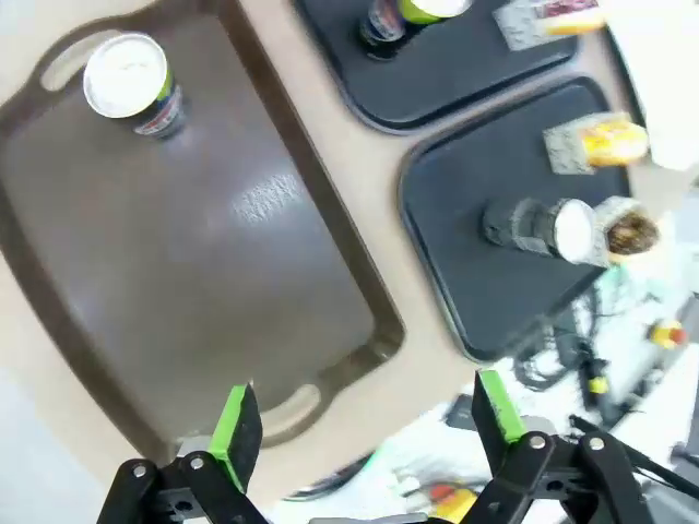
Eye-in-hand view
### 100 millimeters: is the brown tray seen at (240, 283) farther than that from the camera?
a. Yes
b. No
a.

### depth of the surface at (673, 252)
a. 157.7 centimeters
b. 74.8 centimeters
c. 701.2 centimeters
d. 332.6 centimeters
b.

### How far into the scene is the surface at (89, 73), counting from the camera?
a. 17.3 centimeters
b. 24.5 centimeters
a.

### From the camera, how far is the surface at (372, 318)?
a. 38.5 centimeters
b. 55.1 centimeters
a.

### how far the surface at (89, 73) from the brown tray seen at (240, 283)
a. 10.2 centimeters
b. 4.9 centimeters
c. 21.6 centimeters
c.

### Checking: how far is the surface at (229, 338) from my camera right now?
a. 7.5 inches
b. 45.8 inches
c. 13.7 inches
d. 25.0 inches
c.

